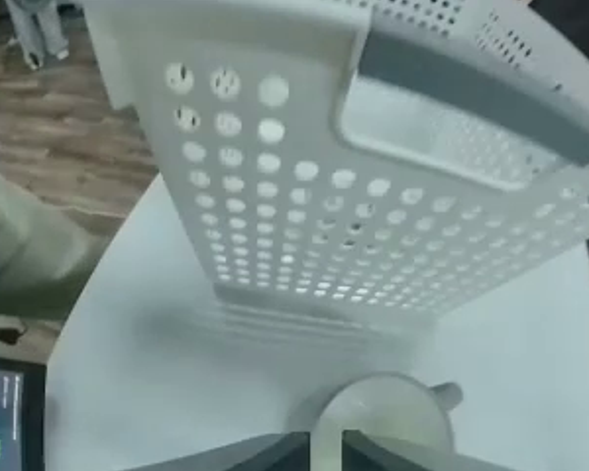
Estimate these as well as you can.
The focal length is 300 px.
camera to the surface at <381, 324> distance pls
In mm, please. 257 mm
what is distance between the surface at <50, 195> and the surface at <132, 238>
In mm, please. 1426 mm
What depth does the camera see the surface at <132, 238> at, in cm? 28.1 cm
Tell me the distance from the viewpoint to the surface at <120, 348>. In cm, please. 22.5 cm
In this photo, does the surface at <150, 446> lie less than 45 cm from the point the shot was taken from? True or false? True
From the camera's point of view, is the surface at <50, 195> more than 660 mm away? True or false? True
